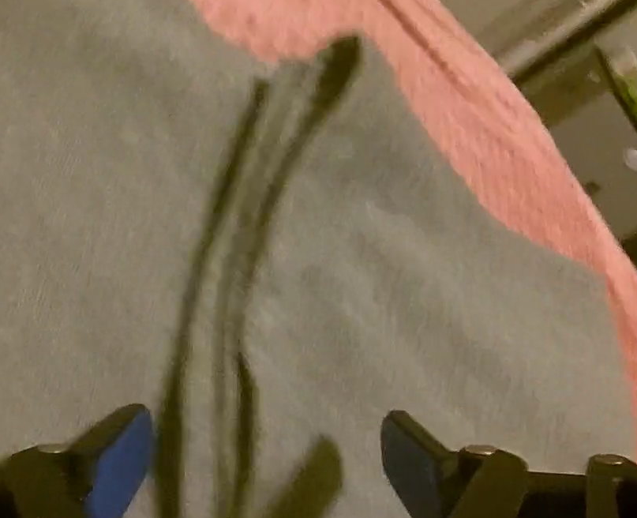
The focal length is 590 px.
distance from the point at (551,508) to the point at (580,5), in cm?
165.5cm.

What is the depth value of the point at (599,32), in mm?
1387mm.

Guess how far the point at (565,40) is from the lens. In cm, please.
143.8cm.

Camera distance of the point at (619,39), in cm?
151.4cm.

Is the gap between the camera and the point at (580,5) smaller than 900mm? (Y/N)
N.

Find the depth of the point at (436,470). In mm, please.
104mm.

